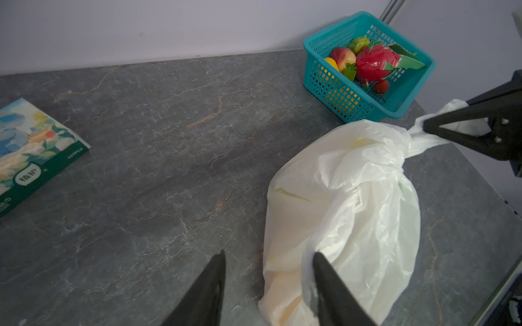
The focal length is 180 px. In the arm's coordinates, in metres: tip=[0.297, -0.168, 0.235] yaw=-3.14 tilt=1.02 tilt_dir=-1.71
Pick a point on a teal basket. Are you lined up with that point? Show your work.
Teal basket: pixel (356, 104)
Spot straight below the gripper: (230, 274)
Gap right in the picture ~ 0.247 m
Gap up in the picture ~ 0.307 m
Picture right, in the arm's axes = (cos(yaw), sin(yaw)) = (cos(-3.14), sin(-3.14)) = (-1.000, -0.002)
Picture up, in the arm's axes = (-sin(yaw), cos(yaw)) = (0.002, -1.000)
Move = gap right * picture right + gap up * picture up = 0.247 * (-1.000, -0.002) + 0.307 * (0.002, -1.000) = (-0.246, -0.307) m
Target = tip + move = (0.297, -0.168) + (-0.246, -0.307) = (0.051, -0.475) m
Distance to move = sqrt((-0.246)**2 + (-0.307)**2) = 0.393 m
Lined up (within 0.02 m)? 0.393 >= 0.02, so no
